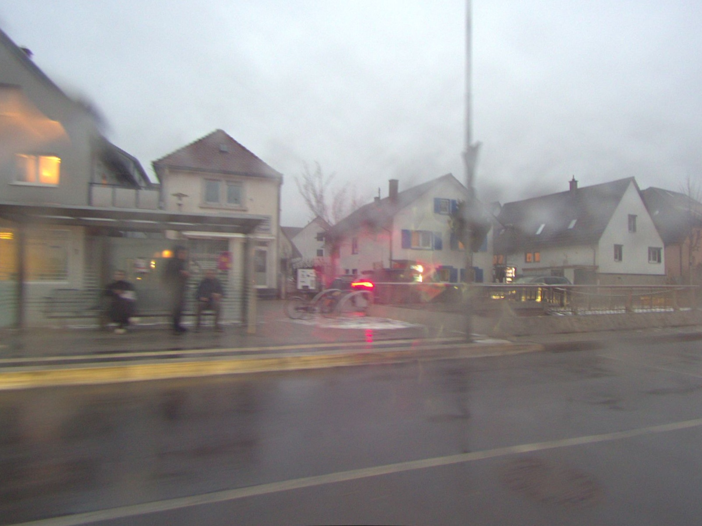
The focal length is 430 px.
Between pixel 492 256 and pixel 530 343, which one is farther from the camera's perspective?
pixel 492 256

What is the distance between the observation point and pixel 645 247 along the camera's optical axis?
3602 cm

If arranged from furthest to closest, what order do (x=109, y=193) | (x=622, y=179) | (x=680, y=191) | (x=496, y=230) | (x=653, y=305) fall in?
1. (x=622, y=179)
2. (x=496, y=230)
3. (x=680, y=191)
4. (x=109, y=193)
5. (x=653, y=305)

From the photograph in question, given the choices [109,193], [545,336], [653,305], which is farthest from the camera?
[109,193]

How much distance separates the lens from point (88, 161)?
65.5 feet

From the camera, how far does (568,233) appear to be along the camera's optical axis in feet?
119

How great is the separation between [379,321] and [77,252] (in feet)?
51.4

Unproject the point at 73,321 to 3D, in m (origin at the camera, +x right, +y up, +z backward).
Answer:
(-6.02, -1.22, -9.50)

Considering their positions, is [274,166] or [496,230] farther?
[496,230]

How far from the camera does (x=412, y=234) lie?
92.6ft

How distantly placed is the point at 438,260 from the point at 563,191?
19.6m

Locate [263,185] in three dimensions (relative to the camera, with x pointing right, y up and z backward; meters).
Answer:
(-4.66, 3.97, -23.15)

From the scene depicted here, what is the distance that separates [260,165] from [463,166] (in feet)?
54.7

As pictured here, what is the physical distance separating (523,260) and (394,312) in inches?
1245

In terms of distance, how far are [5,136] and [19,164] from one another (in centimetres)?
112

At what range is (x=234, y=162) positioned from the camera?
22.5 m

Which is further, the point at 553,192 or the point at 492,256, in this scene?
the point at 553,192

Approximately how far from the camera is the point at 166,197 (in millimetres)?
21320

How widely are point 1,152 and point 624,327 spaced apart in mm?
23807

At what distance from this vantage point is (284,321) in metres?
10.4

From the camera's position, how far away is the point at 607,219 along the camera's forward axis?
34.2m

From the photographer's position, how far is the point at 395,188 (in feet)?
108

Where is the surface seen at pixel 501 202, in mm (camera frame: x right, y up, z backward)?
(16766, 6503, -47697)
